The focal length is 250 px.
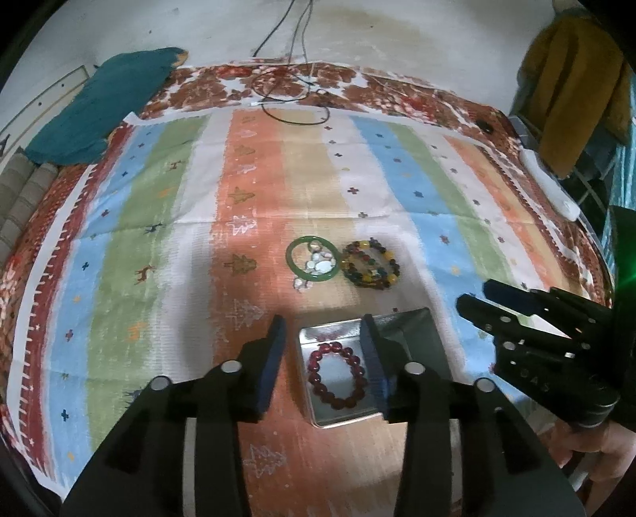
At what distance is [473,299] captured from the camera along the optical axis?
0.15m

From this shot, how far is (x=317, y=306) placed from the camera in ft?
0.95

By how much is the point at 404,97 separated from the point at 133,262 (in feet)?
3.18

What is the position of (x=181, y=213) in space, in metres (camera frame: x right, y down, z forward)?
(-0.214, -0.074, 0.324)

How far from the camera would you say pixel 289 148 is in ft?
1.50

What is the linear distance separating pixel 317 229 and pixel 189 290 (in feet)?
0.65

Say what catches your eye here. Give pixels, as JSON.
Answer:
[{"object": "dark red bead bracelet", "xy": [335, 375]}]

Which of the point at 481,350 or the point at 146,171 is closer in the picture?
the point at 481,350

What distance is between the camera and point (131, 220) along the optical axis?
0.30 metres

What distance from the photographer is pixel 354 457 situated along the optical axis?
0.19 m

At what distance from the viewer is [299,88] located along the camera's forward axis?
640 mm

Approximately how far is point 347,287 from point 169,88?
856 mm

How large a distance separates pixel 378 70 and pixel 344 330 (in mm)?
1030

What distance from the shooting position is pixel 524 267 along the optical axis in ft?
1.32

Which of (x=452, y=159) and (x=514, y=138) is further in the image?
(x=514, y=138)

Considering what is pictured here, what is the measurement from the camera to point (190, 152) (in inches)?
16.07

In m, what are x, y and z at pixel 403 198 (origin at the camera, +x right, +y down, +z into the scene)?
(0.152, -0.120, 0.429)

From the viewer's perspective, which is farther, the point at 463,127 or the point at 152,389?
the point at 463,127
